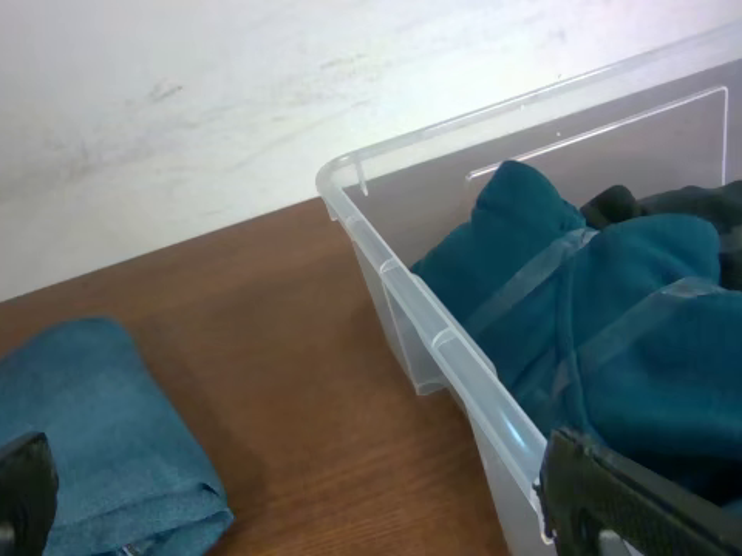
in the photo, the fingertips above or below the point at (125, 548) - Above.
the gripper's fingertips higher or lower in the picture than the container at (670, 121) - Lower.
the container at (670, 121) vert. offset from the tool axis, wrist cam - 20 mm up.
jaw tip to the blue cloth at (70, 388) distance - 284 mm.
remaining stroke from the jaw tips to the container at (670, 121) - 277 mm.
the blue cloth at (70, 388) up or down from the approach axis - Down.
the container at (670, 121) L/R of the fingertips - Right.
